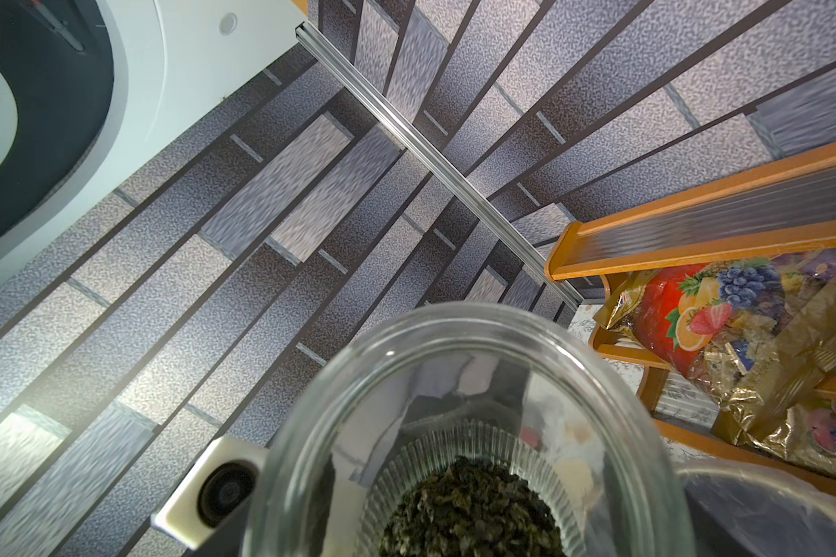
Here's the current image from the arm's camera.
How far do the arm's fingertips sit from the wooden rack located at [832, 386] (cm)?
37.9

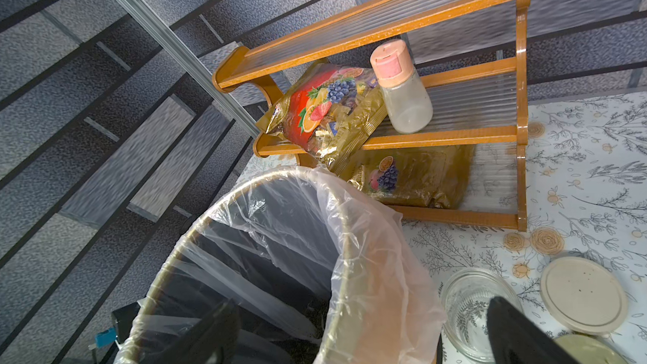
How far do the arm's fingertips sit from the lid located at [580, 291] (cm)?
35.0

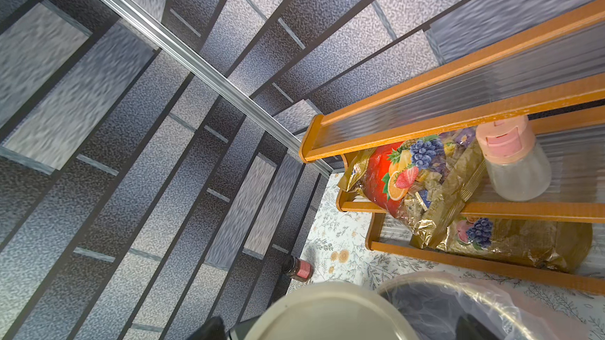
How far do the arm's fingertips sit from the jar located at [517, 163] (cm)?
27.8

